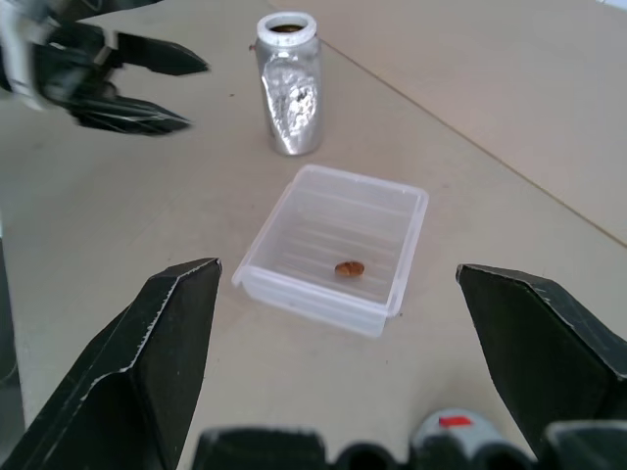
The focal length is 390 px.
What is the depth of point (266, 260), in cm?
27.7
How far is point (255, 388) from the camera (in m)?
0.228
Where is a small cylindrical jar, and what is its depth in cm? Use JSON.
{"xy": [288, 43], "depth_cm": 29.4}
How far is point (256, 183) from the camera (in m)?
0.339
